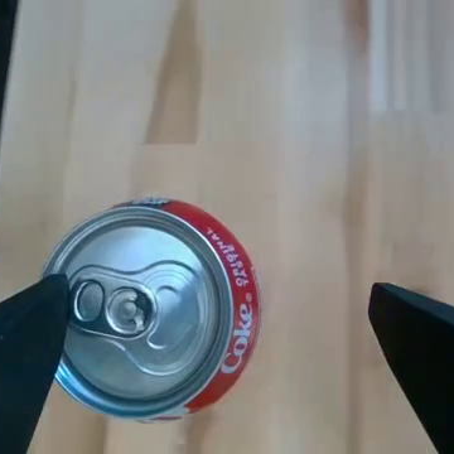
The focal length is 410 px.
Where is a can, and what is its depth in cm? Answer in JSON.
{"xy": [154, 262], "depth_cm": 10.7}
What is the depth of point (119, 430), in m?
0.213
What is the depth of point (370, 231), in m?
0.200
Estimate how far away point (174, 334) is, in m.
0.104
